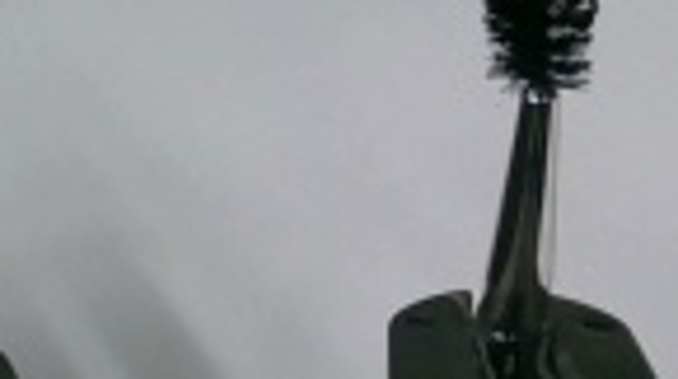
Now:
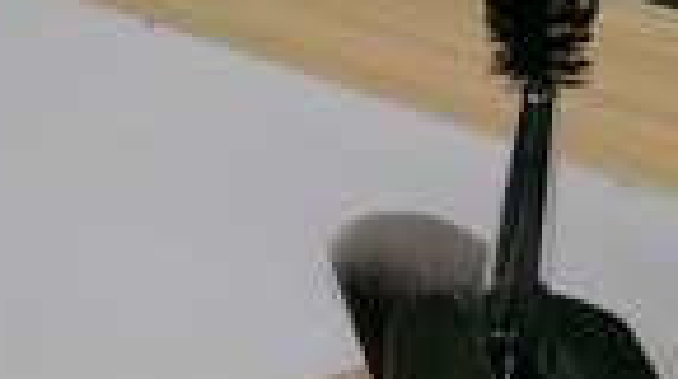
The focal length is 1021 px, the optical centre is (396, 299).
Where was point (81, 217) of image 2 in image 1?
out of view
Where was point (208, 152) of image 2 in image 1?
out of view
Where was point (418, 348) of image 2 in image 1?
on the gripper
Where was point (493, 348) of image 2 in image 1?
on the gripper
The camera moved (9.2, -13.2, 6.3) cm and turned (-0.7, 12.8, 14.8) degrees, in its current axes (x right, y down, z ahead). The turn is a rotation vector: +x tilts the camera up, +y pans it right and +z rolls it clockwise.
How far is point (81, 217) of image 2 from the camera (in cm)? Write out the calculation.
Same point in image 1: out of view, so can't triangulate
Estimated depth ≈ 34.0 cm
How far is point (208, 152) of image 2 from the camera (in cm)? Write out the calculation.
Same point in image 1: out of view, so can't triangulate
Estimated depth ≈ 34.6 cm
